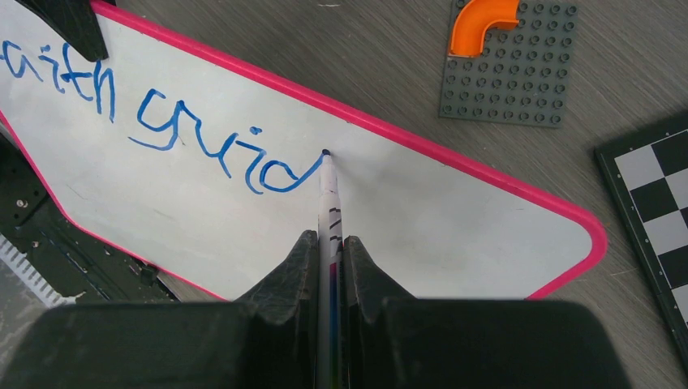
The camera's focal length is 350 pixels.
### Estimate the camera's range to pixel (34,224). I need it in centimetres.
43.7 centimetres from the camera.

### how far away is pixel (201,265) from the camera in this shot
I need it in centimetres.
That's 35.0 centimetres.

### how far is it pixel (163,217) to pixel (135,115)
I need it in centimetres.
Approximately 11.2 centimetres.

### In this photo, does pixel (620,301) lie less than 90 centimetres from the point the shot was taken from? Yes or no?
yes

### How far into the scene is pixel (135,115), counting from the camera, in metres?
Roughly 0.223 metres.

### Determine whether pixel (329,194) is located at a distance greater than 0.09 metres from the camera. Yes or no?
yes

